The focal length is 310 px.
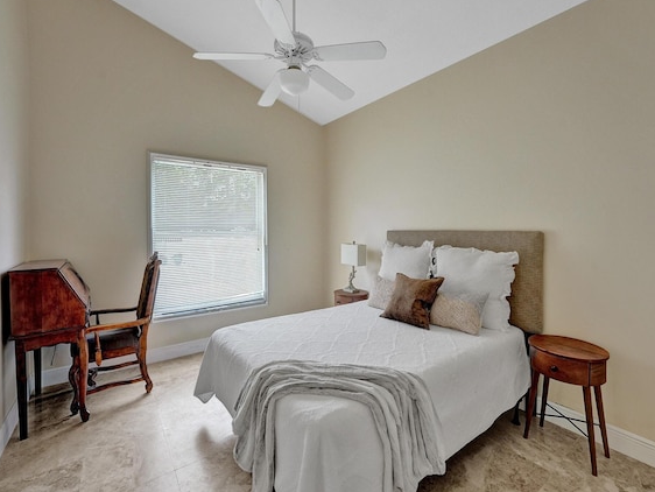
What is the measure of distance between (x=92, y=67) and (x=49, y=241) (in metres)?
1.61

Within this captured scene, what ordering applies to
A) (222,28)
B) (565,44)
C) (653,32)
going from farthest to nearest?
(222,28), (565,44), (653,32)

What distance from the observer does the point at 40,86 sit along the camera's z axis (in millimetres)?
2597

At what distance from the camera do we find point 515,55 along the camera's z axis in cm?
236

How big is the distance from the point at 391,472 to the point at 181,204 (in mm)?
3042

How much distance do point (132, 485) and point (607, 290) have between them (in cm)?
302

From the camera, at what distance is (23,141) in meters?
2.47

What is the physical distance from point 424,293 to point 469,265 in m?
0.44

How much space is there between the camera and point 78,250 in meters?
2.84

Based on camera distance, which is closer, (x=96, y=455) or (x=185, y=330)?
(x=96, y=455)

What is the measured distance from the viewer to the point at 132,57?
2.99 metres

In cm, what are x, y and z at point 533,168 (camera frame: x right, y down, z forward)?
(155, -59, 232)

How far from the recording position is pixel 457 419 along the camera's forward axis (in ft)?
5.72

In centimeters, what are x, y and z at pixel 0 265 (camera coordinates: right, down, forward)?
(-210, 12, 204)

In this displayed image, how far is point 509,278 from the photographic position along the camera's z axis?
2.31 meters

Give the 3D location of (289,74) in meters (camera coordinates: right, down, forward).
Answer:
(-0.22, -0.99, 1.77)

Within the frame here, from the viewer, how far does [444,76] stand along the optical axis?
286 centimetres

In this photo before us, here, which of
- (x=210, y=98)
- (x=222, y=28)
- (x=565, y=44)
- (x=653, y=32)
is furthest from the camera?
(x=210, y=98)

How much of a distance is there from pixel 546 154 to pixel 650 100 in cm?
58

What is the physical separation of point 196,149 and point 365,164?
193cm

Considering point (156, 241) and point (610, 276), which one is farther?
point (156, 241)

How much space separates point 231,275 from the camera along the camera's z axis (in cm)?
375

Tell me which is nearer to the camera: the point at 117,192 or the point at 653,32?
the point at 653,32
